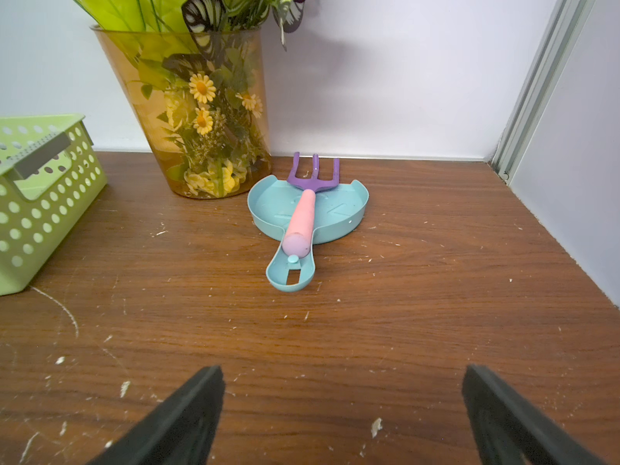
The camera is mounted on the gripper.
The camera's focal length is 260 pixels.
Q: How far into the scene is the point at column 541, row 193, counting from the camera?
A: About 37.8 centimetres.
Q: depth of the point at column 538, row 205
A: About 38.3 centimetres.
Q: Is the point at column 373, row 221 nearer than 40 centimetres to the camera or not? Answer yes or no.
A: Yes.
